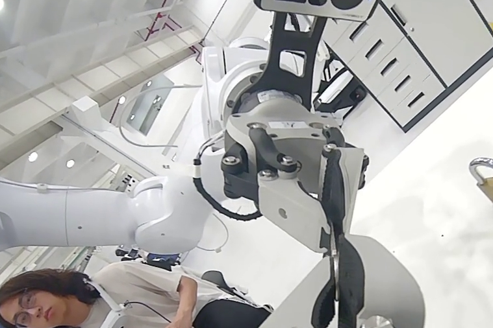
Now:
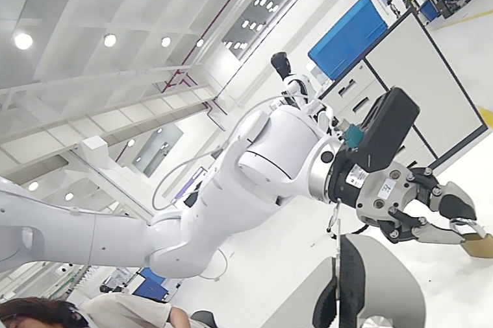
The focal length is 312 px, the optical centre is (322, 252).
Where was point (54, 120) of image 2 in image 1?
[41, 85]
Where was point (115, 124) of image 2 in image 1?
[102, 81]
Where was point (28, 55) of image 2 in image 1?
[2, 18]
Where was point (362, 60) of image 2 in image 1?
out of view
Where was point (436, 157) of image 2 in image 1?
[445, 86]
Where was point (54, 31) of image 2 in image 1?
out of view
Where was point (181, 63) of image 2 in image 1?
[161, 4]
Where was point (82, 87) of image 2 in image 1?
[62, 45]
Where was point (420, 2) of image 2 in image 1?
out of view
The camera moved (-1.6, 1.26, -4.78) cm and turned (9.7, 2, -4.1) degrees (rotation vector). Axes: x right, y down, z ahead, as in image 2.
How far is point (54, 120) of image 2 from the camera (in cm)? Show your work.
Match in image 1: (41, 85)
Lens distortion: too large to triangulate
Estimated depth ≈ 402.5 cm
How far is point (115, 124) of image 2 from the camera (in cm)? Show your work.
Match in image 1: (102, 81)
Lens distortion: too large to triangulate
Estimated depth ≈ 466.5 cm
